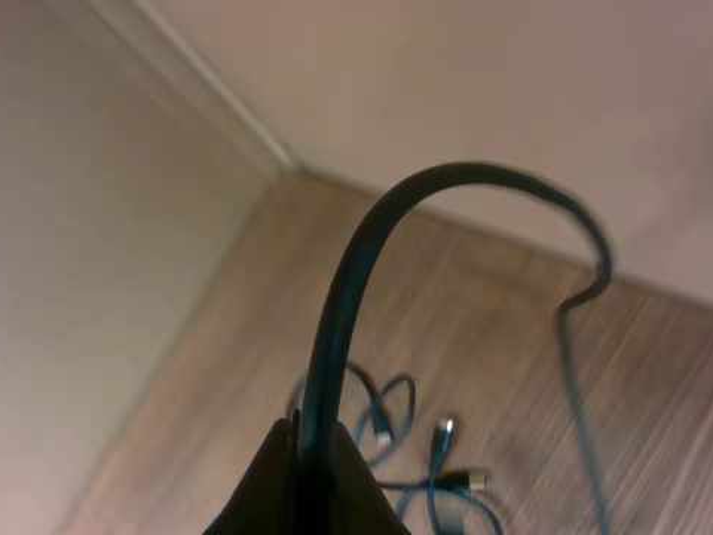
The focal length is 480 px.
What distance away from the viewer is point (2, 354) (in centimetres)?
45.2

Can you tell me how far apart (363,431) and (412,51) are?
1.082ft

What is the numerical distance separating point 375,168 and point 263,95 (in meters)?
0.14

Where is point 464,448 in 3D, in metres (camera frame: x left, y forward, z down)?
(-0.089, 0.414, 0.152)

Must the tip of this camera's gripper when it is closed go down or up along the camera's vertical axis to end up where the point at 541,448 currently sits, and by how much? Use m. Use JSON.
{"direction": "down", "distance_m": 0.107}

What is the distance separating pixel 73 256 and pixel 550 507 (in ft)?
1.60

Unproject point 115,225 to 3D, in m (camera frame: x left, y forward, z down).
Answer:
(0.260, 0.495, -0.046)

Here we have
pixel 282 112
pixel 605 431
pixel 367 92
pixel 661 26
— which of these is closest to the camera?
pixel 661 26

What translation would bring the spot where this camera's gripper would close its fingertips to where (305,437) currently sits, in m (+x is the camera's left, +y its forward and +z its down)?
(-0.001, -0.020, -0.008)

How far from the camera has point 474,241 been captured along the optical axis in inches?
18.76

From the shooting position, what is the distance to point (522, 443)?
1.306 ft

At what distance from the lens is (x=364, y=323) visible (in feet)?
1.62

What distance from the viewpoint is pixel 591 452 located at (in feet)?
1.24

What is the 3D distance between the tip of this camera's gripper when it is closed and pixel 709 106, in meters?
0.22

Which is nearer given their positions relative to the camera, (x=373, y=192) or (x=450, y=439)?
(x=450, y=439)

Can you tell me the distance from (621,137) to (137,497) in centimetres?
57.6

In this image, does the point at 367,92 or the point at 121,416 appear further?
the point at 121,416

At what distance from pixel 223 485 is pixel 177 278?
0.25m

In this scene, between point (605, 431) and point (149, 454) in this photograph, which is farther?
point (149, 454)

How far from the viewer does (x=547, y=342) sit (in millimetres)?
418

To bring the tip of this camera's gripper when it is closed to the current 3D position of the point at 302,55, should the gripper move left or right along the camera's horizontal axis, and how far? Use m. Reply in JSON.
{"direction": "left", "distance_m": 0.031}

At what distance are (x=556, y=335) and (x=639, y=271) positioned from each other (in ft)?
0.26

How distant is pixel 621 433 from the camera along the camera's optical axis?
37.5cm

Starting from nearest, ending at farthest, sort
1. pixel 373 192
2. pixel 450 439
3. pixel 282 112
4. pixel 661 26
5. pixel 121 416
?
pixel 661 26 < pixel 450 439 < pixel 282 112 < pixel 373 192 < pixel 121 416

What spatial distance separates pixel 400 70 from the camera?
0.978 feet

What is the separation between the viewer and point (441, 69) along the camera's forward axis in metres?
0.28

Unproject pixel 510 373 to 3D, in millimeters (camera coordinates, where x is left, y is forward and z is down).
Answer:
(-129, 421, 90)
